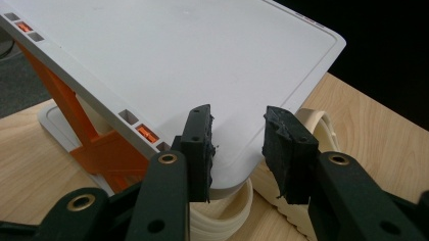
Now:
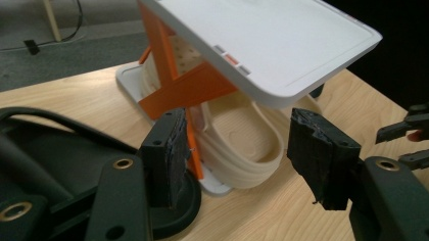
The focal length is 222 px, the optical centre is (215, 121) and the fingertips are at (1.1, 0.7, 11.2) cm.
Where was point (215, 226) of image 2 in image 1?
out of view
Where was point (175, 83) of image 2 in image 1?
[95, 146]
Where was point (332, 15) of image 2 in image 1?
[289, 19]
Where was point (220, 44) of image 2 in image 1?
[129, 107]
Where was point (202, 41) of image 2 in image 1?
[102, 105]
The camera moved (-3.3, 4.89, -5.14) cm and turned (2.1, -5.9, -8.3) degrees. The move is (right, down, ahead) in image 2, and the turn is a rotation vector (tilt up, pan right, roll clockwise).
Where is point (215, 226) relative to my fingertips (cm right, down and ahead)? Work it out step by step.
Match in image 1: out of view, so can't triangulate
Depth ≈ 24.5 cm
Right of the camera ≈ -0.1 cm
Down from the camera ≈ 11.7 cm
From the fingertips = (right, down, depth) - fingertips = (-0.1, 11.7, 24.5) - (1.1, 0.7, 11.2) = (-1.2, 11.0, 13.3) cm
Between the fingers? no
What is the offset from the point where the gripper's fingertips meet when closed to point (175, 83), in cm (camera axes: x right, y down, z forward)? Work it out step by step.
Match in image 1: (95, 146)
Lens distortion: small
Corrected for the turn = (95, 146) rotated by (-2.1, 5.9, 8.3) degrees = (120, 138)
Shift in x = 120 - 175 = -55 px
Pixels from centre = 120 - 215 = -95 px
Depth = (focal length · move right - pixels from centre · move ahead) / shift = (222 · (-3.3) - (-95) · (-5.14)) / (-55) = (-732.6 - 488.3) / (-55) = -1220.9 / (-55) = 22.2 cm
Right of the camera = (x - centre x) · depth / focal length = (175 - 215) · 22.2 / 222 = -4.0 cm
Down from the camera = (y - centre y) · depth / focal length = (83 - 121) · 22.2 / 222 = -3.8 cm
From the fingertips = (right, down, depth) - fingertips = (-4.0, -3.8, 22.2) - (1.1, 0.7, 11.2) = (-5.1, -4.5, 11.0) cm
Between the fingers? no
